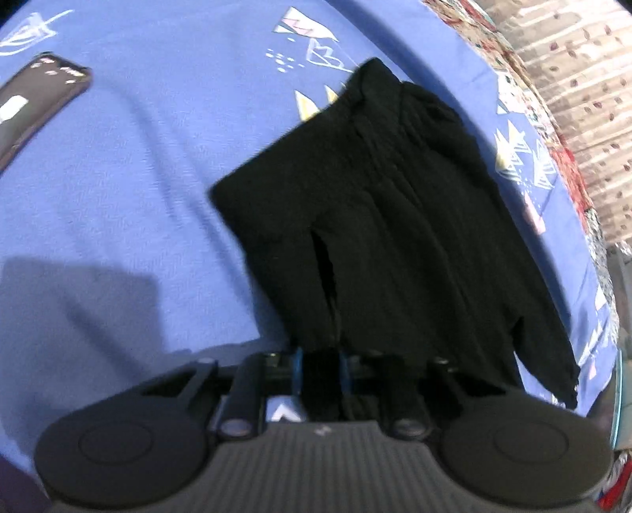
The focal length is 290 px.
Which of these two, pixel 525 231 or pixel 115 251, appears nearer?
pixel 115 251

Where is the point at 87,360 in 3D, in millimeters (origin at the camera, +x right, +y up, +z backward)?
(-102, -38, -91)

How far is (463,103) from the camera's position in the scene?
0.369 m

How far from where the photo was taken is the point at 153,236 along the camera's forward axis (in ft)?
0.406

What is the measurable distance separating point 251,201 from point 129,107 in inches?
4.05

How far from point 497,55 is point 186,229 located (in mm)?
674

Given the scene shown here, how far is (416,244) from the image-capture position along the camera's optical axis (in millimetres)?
203

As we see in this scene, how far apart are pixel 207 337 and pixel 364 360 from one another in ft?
0.239

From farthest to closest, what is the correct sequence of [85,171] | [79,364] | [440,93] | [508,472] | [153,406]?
[440,93] > [85,171] > [79,364] > [153,406] > [508,472]

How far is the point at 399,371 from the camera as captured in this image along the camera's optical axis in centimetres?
8.9

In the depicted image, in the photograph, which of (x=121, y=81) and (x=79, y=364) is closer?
(x=79, y=364)

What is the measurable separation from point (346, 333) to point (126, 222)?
129 mm

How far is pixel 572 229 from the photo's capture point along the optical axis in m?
0.454

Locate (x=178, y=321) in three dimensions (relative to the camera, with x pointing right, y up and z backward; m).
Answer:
(-0.066, -0.023, -0.121)

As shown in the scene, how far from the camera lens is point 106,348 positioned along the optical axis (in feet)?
0.324

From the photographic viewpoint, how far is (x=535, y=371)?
263 millimetres

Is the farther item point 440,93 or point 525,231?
point 525,231

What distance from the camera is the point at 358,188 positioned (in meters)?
0.198

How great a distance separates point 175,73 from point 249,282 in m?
0.156

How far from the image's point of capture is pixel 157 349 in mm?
112

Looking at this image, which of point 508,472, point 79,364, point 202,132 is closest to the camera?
point 508,472

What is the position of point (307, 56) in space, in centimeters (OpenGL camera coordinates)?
(-1.6, 21.0, -23.1)

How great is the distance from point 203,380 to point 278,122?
17.1cm
